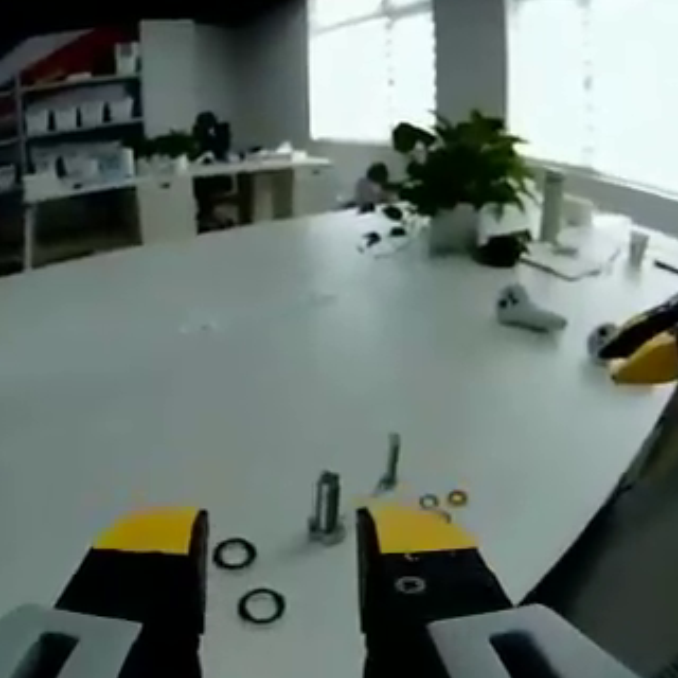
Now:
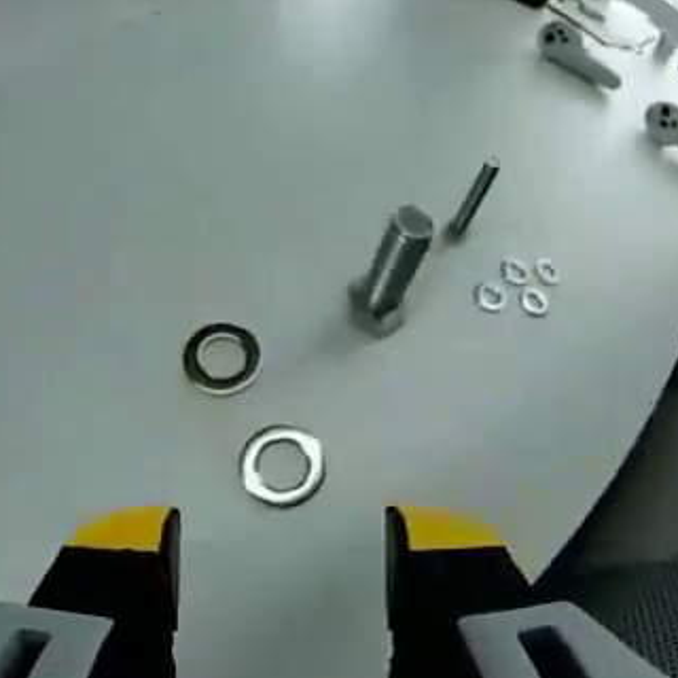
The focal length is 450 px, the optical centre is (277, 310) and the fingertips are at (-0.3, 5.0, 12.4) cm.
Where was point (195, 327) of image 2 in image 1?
[221, 539]
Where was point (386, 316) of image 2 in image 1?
[330, 534]
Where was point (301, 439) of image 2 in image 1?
[274, 595]
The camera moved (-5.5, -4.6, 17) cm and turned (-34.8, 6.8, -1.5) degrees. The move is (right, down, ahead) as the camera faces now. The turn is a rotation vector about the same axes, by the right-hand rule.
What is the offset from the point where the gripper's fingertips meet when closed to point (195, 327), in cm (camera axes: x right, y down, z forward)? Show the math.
Match in image 1: (221, 539)
Lens distortion: too large to triangulate
Estimated depth: about 21.8 cm
Right of the camera = (x - centre x) * depth / focal length = (195 - 277) * 21.8 / 450 = -4.0 cm
Down from the camera = (y - centre y) * depth / focal length = (327 - 310) * 21.8 / 450 = 0.8 cm
Offset = (right, down, depth) - fingertips = (-4.0, 0.8, 21.8) - (-0.3, 5.0, 12.4) = (-3.7, -4.2, 9.4) cm
Between the fingers? no
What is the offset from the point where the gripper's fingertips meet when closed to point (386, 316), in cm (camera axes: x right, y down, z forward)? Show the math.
Match in image 1: (330, 534)
Lens distortion: large, but it mostly cancels out here
With the camera's turn undone = (330, 534) rotated by (34.8, -6.8, 1.5) degrees = (270, 244)
Disparity in x = 270 - 386 = -116 px
Pixels from centre = 270 - 277 = -7 px
Depth = (focal length * move right - pixels from centre * move ahead) / disparity = (450 * (-5.5) - (-7) * 17) / (-116) = (-2475 - (-119)) / (-116) = -2356 / (-116) = 20.3 cm
Right of the camera = (x - centre x) * depth / focal length = (386 - 277) * 20.3 / 450 = 4.9 cm
Down from the camera = (y - centre y) * depth / focal length = (316 - 310) * 20.3 / 450 = 0.3 cm
Offset = (right, down, depth) - fingertips = (4.9, 0.3, 20.3) - (-0.3, 5.0, 12.4) = (5.2, -4.7, 7.9) cm
Between the fingers? no
